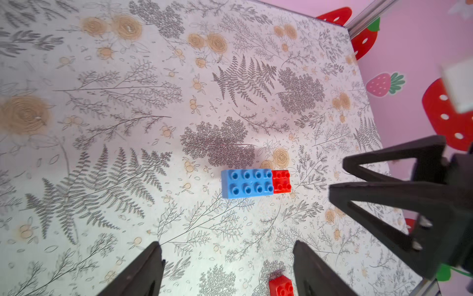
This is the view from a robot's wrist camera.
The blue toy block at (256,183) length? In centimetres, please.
6.6 centimetres

